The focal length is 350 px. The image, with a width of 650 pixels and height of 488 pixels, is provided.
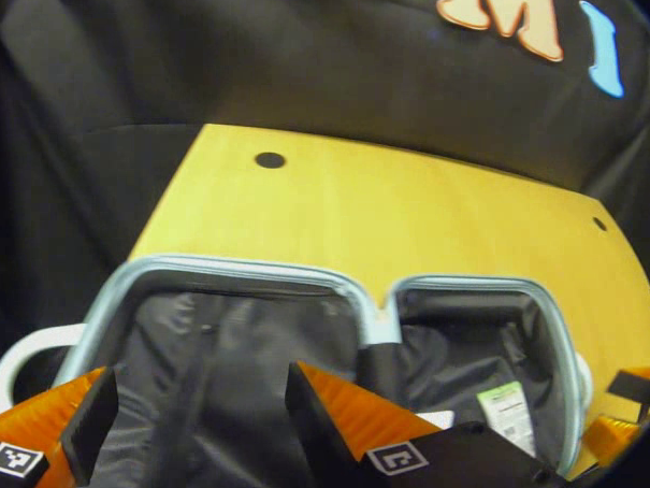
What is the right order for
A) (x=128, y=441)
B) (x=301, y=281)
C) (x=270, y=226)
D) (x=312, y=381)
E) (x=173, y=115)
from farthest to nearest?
(x=173, y=115) > (x=270, y=226) > (x=301, y=281) > (x=128, y=441) > (x=312, y=381)

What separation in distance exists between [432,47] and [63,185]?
808mm

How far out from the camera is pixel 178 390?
8.40 inches

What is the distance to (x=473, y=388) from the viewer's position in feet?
1.00

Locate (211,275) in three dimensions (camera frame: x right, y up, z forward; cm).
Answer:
(-9.5, -3.1, 27.6)

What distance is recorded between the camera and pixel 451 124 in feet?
2.14

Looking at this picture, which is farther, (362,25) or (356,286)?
(362,25)

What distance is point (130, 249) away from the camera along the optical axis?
763 mm

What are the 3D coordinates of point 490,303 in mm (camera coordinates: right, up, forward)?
(188, -71, 343)

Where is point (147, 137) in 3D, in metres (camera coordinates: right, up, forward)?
(-0.343, 0.250, 0.592)

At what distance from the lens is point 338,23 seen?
18.57 inches

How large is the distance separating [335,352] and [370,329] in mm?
35

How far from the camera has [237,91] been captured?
0.56m

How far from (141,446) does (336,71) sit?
647mm

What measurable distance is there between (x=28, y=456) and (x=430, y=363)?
332 millimetres

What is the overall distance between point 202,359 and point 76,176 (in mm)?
602

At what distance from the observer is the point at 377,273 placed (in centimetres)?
41.4

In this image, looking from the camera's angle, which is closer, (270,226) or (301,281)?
(301,281)

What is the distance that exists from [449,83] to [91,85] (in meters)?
0.69

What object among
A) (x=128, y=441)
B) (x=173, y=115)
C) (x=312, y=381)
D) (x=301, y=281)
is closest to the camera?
(x=312, y=381)

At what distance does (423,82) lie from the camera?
0.57 m

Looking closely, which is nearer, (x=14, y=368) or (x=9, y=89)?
(x=14, y=368)

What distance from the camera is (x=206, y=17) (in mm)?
433
